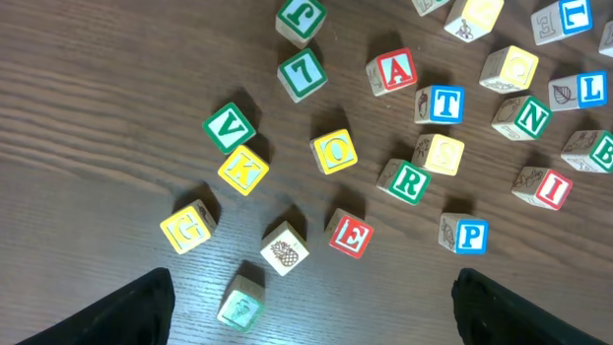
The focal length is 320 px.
- What's the distance to the spot at pixel x=361, y=11 from the camera position? Use centimeters. Leave out the unit.
= 28.3
- What's the distance to the spot at pixel x=492, y=163 from the camera position? Use centimeters. Leave out the unit.
= 30.9
- What's the distance to the spot at pixel x=102, y=201 from the camera position? Use centimeters. Leave out the unit.
= 27.2
- What's the distance to the spot at pixel x=137, y=189 from the camera position? Use centimeters. Leave out the unit.
= 27.5
- What's the distance to the spot at pixel x=542, y=16 from the camera position? Use centimeters. Leave out the unit.
= 28.9
- What's the distance to the spot at pixel x=335, y=226 from the camera position? Use centimeters. Leave out the unit.
= 27.2
- I need the actual distance from the spot at pixel x=335, y=226 to the spot at pixel x=492, y=163, not the on-screen one. Use centimeters. Leave out the unit.
= 17.0
- What depth would a depth sensor at the camera report for the spot at pixel x=321, y=310? Use centimeters. Leave out the unit.
= 30.3
